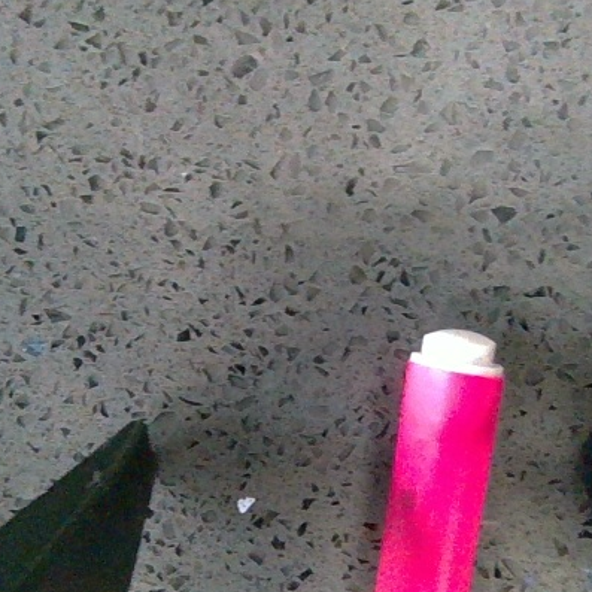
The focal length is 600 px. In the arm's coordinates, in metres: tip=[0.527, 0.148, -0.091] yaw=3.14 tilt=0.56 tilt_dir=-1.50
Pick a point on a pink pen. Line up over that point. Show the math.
Pink pen: pixel (454, 378)
Going straight down, the gripper lands at: (357, 444)
Offset right in the picture ~ 0.014 m
Offset up in the picture ~ 0.012 m
Picture right, in the arm's axes = (cos(yaw), sin(yaw)) = (cos(3.14), sin(3.14)) = (-1.000, 0.002)
Picture up, in the arm's axes = (-sin(yaw), cos(yaw)) = (-0.002, -1.000)
Move = offset right * picture right + offset up * picture up = 0.014 * (-1.000, 0.002) + 0.012 * (-0.002, -1.000) = (-0.014, -0.012) m
New position = tip + move = (0.527, 0.148) + (-0.014, -0.012) = (0.513, 0.136) m
Distance to move = sqrt((-0.014)**2 + (-0.012)**2) = 0.018 m
Lined up before moving (within 0.02 m)? 0.018 < 0.02, so yes
